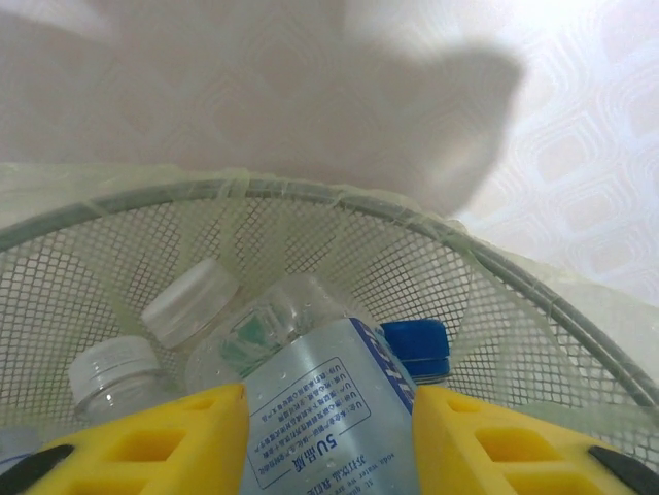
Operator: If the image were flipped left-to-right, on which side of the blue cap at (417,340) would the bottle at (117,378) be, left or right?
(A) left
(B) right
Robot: (B)
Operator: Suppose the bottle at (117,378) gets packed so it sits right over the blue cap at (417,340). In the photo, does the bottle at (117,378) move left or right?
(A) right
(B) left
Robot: (A)
